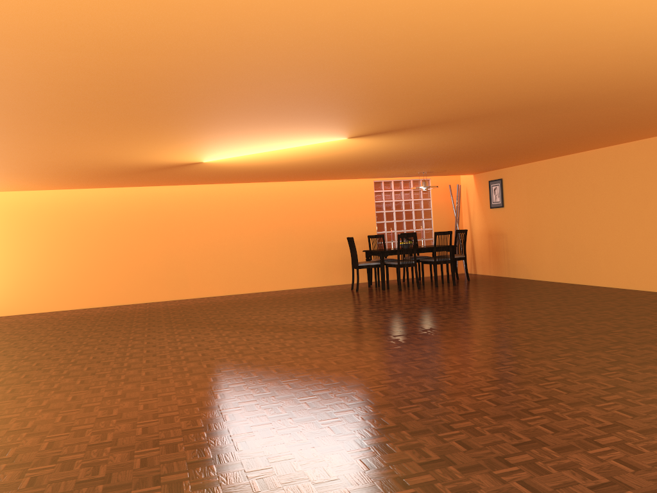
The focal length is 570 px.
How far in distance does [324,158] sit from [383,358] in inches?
117

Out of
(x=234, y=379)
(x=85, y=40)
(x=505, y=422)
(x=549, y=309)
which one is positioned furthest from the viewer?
(x=549, y=309)

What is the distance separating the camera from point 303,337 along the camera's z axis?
4.97 metres

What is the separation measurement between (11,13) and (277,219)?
7283 millimetres

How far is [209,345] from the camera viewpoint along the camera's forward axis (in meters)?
4.89

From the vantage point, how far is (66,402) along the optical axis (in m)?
3.37

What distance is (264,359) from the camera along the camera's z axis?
4177 mm

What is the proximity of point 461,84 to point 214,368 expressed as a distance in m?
2.49

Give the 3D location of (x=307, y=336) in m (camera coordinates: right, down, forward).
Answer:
(-0.18, 0.79, 4.99)

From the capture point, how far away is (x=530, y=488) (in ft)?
6.32

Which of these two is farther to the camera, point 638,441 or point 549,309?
point 549,309

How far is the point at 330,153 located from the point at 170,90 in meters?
3.03

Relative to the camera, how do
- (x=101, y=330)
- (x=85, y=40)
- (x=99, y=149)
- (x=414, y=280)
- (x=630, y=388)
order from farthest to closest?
(x=414, y=280) → (x=101, y=330) → (x=99, y=149) → (x=630, y=388) → (x=85, y=40)

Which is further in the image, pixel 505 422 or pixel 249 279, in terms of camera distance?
pixel 249 279

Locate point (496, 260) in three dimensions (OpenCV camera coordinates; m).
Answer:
(2.74, 0.22, 9.27)

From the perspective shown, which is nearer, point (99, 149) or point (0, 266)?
point (99, 149)

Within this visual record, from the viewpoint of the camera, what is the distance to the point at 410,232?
937cm

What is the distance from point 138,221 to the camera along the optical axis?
8560 mm

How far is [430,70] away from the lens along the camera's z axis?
2.97 meters

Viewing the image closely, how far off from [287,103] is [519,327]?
108 inches

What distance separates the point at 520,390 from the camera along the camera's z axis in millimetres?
3034

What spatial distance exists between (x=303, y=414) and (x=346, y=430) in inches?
13.5

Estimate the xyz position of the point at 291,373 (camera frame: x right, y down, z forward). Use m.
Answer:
(-0.24, 0.83, 3.72)
